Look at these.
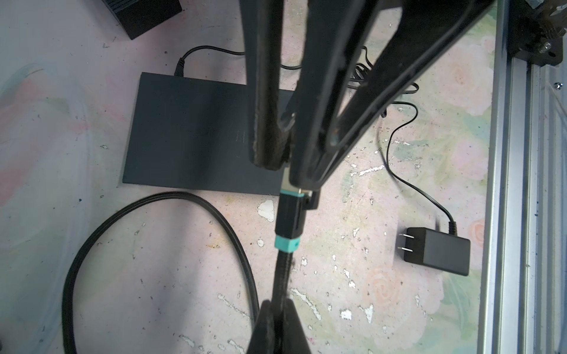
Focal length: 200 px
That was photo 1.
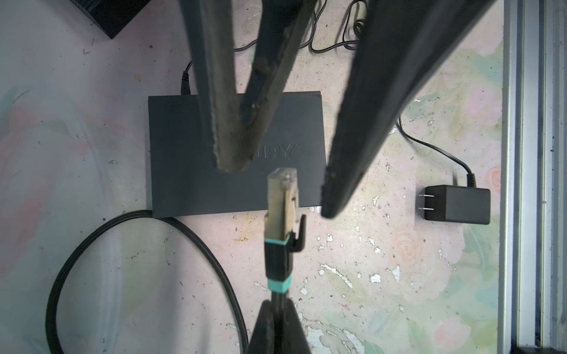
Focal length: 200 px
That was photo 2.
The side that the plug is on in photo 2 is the right.
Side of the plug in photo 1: right.
